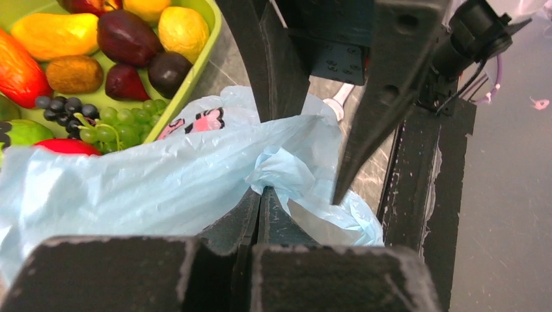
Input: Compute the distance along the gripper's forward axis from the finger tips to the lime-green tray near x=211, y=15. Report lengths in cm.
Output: 33.1 centimetres
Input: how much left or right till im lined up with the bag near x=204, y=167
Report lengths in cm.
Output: left: 3.1 centimetres
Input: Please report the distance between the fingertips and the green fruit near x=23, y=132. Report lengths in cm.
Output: 31.9 centimetres
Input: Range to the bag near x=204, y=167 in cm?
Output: 14.8 centimetres
